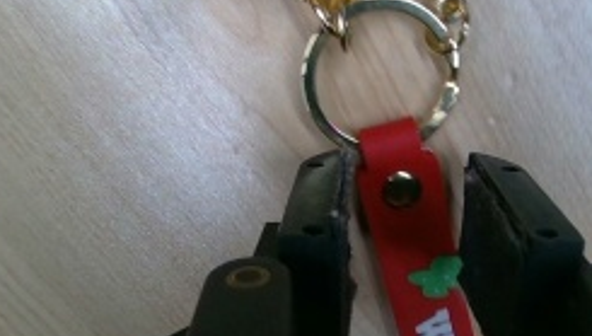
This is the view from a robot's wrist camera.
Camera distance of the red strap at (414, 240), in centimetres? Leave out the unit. 9.4
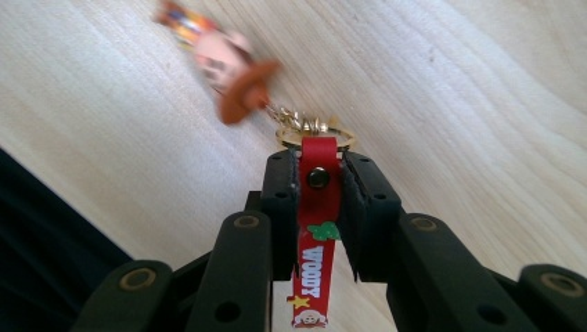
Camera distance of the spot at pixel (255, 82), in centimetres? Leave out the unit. 15.3
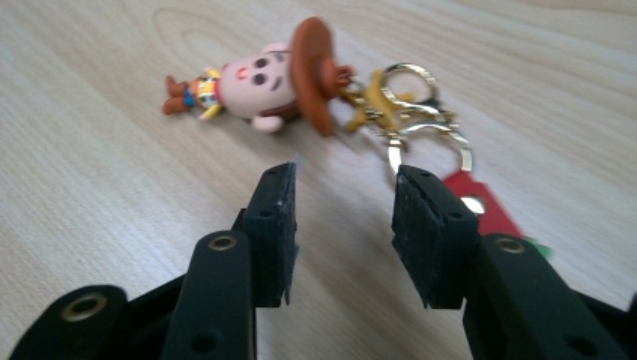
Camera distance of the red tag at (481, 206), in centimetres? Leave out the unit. 11.6
